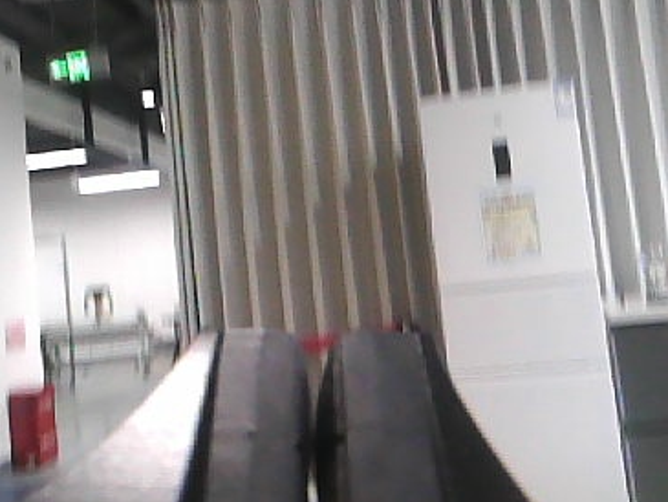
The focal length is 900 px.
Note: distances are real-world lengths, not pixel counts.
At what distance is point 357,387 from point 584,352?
317.8cm

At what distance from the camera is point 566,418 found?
3.17 metres

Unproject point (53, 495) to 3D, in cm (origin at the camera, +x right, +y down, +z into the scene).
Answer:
(-2.3, 2.0, 7.5)

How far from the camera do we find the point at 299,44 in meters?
3.86

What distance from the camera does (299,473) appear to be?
8.6 cm

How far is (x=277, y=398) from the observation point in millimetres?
96

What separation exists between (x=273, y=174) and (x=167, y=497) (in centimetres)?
383.7

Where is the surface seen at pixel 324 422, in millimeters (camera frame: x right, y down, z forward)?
(-1, 19, 100)

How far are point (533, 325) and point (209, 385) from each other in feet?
10.34

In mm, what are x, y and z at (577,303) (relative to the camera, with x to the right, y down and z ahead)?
(838, 177, 3135)

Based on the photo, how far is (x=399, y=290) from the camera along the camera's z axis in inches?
151.11

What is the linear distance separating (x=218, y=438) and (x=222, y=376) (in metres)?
0.01

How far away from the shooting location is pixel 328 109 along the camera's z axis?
3853 millimetres

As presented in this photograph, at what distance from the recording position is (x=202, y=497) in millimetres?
80

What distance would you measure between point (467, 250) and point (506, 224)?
161mm

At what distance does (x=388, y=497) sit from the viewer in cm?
8.1

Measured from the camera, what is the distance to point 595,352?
3.14 m

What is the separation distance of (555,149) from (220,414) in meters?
3.16
